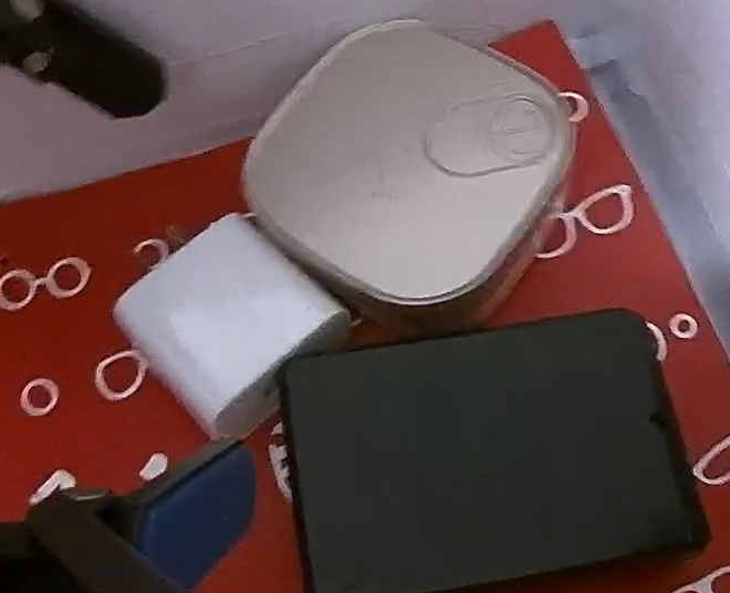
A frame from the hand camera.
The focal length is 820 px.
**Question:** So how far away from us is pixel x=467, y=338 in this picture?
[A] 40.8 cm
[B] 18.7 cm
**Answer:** B

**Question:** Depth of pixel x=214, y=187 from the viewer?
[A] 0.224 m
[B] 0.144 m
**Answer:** A

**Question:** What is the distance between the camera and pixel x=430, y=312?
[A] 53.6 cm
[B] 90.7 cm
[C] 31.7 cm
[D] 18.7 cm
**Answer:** D

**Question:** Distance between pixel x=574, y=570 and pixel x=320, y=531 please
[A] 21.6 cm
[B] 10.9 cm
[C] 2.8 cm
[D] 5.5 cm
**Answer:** D

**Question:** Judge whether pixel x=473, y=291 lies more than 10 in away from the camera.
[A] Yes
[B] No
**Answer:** B

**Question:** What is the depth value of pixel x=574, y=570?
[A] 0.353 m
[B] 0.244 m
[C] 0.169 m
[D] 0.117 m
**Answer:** C

